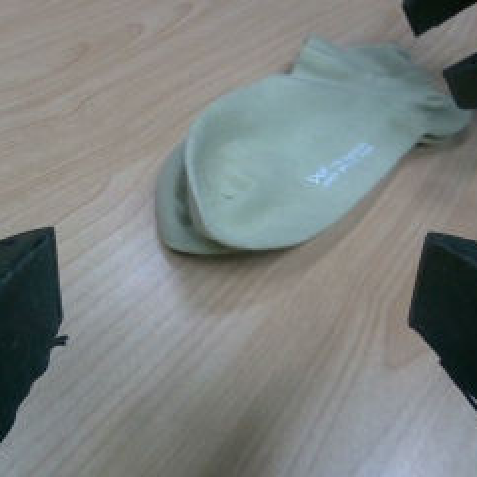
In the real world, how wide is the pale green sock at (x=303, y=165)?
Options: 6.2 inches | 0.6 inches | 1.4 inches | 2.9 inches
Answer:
2.9 inches
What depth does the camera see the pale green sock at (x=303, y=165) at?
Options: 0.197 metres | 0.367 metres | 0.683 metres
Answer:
0.197 metres
